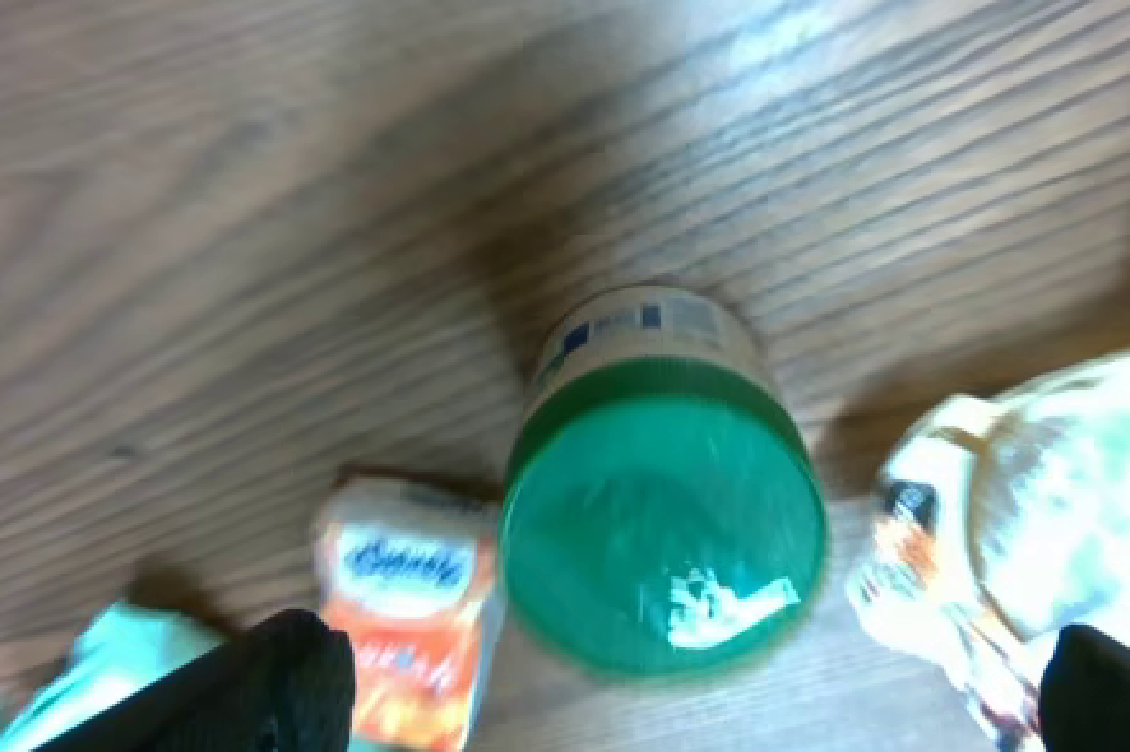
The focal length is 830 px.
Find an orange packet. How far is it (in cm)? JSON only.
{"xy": [406, 534], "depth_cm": 22.0}
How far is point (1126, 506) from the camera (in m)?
0.21
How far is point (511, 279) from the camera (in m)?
0.23
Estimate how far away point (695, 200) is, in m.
0.22
